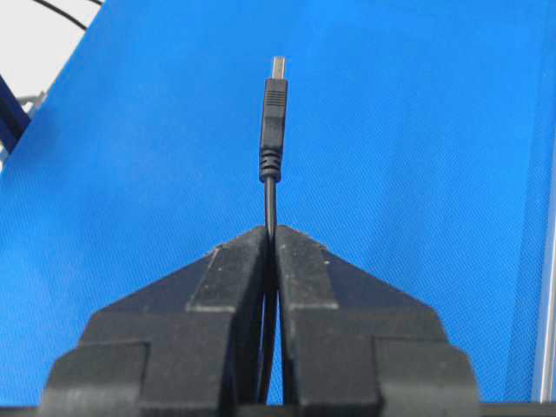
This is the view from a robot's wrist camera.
Query: whether pixel <360, 135> is farther from the viewer than pixel <546, 286>
Result: Yep.
Query: Need depth of the frame bar at <546, 330> from the camera. [millimeters]
Result: The photo places the frame bar at <546, 330> at a depth of 221 mm.
Query: For pixel <93, 259> and pixel <444, 346>, which is farther from the camera?
Result: Between pixel <93, 259> and pixel <444, 346>, the one lying at greater depth is pixel <93, 259>.
Query: Is pixel <139, 63> nearer to the point the photo was taken from than pixel <23, 378>?
Result: Nope.
Query: What is the depth value of pixel <379, 145>? [millimeters]
Result: From the viewpoint of this photo, pixel <379, 145> is 270 mm away.
Query: Please estimate how far pixel <546, 286> lies from the frame bar at <546, 330>. [millimeters]
Result: The segment joining pixel <546, 286> and the frame bar at <546, 330> has a length of 20 mm.
